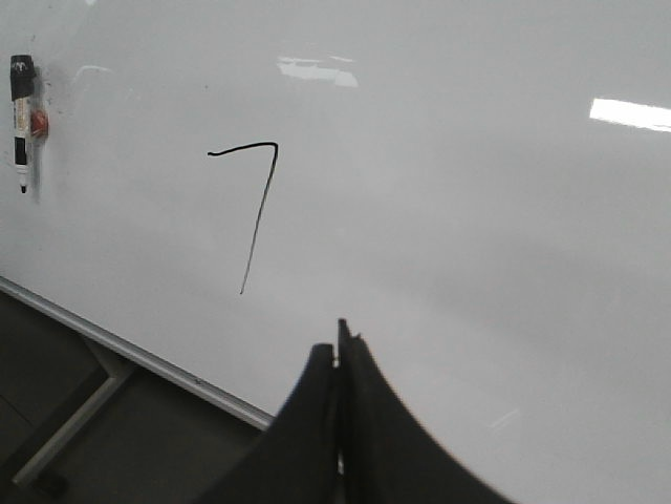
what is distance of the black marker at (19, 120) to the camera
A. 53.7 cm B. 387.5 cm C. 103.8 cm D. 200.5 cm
A
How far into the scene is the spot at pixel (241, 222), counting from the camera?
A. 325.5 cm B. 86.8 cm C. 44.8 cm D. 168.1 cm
C
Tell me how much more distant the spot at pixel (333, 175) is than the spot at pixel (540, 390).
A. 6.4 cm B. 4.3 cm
A
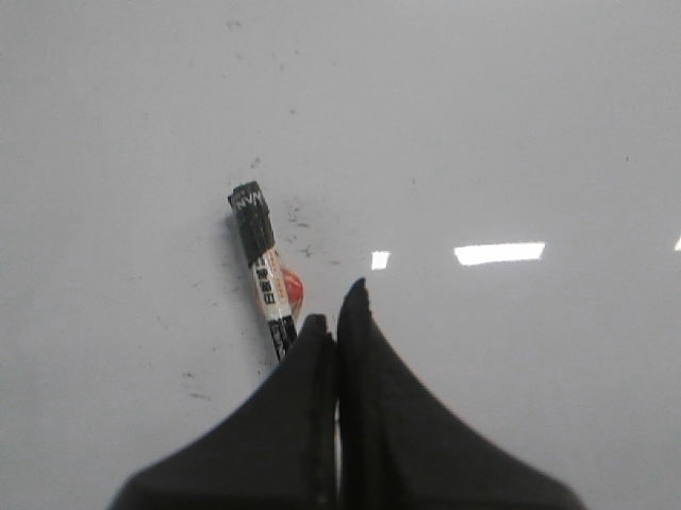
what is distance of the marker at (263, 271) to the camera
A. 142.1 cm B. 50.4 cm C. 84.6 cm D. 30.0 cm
D
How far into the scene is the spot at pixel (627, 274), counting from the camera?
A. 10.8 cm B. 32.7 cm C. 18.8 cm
B
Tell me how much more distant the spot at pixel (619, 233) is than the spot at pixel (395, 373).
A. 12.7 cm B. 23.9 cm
B
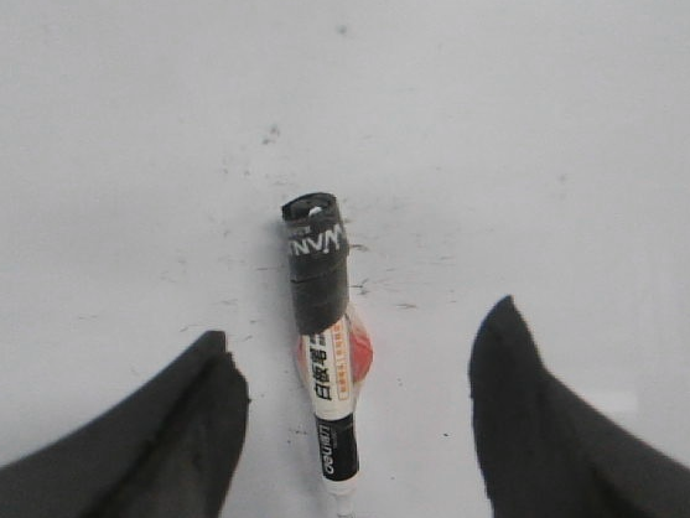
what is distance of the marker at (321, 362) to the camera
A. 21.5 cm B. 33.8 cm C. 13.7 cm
A
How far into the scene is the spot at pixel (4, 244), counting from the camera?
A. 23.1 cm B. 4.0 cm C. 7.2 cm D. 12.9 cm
A
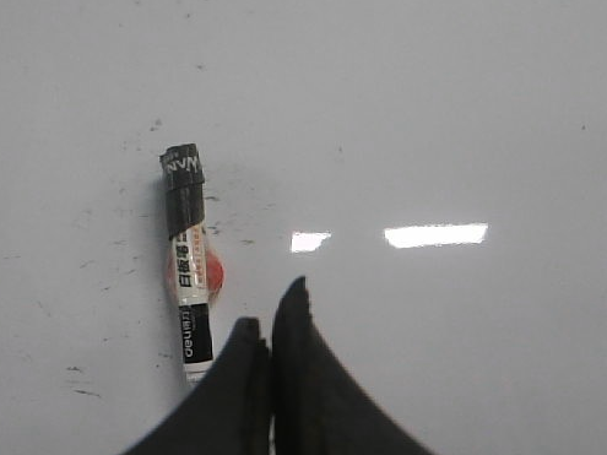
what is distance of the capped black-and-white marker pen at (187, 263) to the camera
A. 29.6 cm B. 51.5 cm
A
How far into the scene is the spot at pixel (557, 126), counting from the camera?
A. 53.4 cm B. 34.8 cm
B
